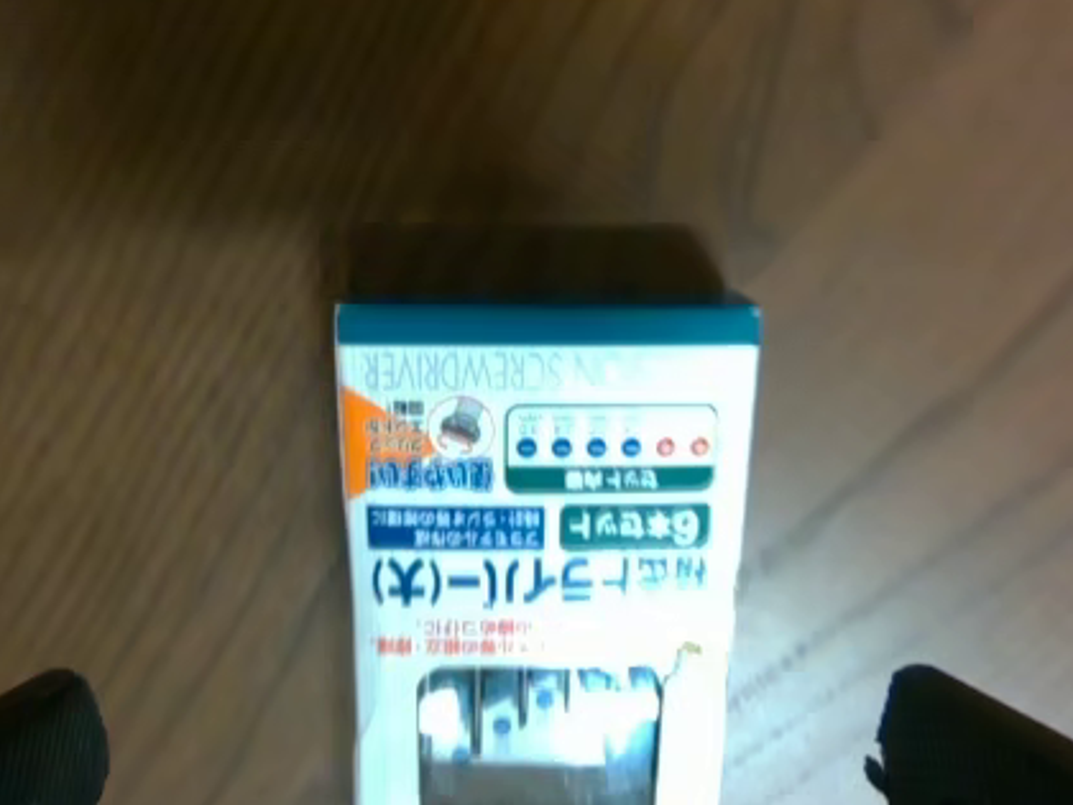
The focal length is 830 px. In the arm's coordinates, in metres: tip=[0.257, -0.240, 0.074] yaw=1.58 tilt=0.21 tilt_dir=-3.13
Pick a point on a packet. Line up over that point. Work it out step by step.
Packet: at (537, 591)
Going straight down, the gripper lands at: (476, 555)
Offset right in the image ≈ 0.011 m
Offset up in the image ≈ -0.007 m
Image right, in the arm's axes = (cos(yaw), sin(yaw)) = (cos(1.58), sin(1.58)) = (-0.009, 1.000)
Image up, in the arm's axes = (-sin(yaw), cos(yaw)) = (-1.000, -0.009)
Move = offset right × image right + offset up × image up = 0.011 × (-0.009, 1.000) + (-0.007) × (-1.000, -0.009) = (0.007, 0.011) m
Goal = tip + move = (0.257, -0.240) + (0.007, 0.011) = (0.264, -0.229) m
Distance to move = √(0.007² + 0.011²) = 0.013 m
Lined up to begin with (within 0.02 m)? 0.013 < 0.02, so yes
